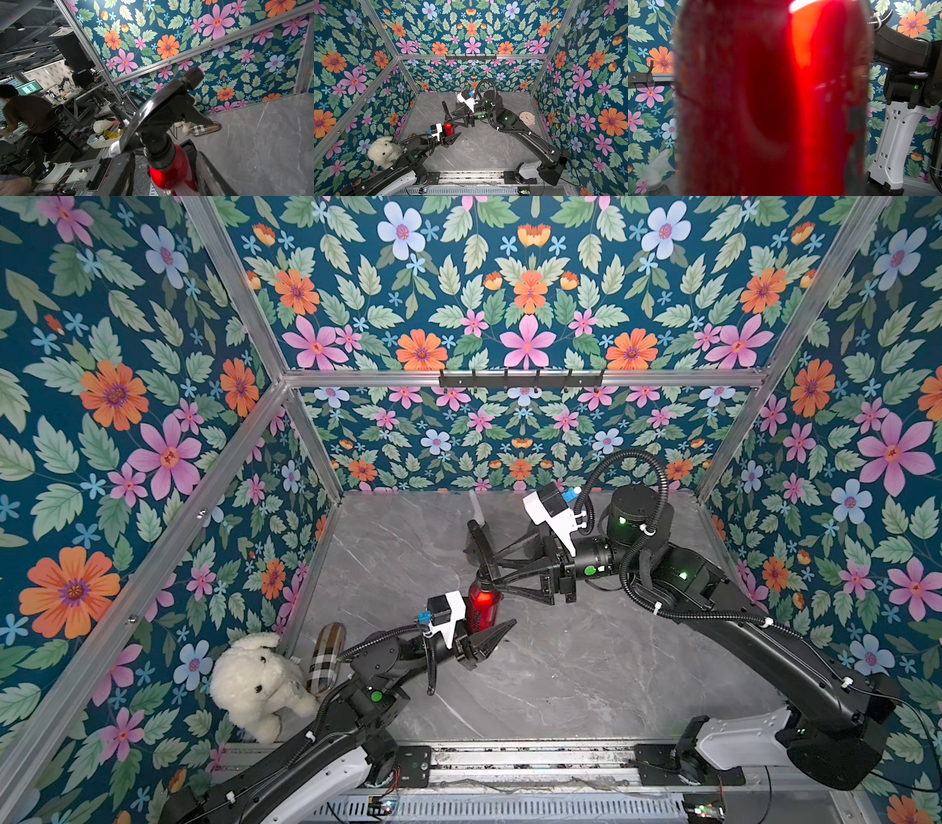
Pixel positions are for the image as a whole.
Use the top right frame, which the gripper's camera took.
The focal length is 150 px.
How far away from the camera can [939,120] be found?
589mm

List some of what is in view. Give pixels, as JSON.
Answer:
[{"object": "whitish nozzle", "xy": [656, 169]}]

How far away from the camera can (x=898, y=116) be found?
1.149 ft

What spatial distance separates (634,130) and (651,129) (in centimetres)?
5.2

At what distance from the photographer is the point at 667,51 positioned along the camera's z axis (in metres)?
0.535

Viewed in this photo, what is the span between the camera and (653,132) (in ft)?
1.731

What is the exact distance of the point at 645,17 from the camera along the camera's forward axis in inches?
18.32

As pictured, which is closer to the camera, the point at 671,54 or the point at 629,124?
the point at 629,124

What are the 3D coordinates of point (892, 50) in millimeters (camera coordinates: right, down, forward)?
(190, -79, 279)

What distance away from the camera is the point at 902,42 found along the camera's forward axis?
0.937 feet

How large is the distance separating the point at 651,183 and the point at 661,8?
540mm

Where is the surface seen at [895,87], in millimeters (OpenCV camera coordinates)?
(258, -22, 361)

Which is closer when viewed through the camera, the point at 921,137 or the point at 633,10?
the point at 633,10

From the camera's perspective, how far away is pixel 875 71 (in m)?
0.654

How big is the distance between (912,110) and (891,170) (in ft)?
0.441

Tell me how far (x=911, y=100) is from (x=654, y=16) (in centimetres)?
78.8

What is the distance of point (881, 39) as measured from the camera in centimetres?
26.5

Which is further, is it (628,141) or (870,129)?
(870,129)
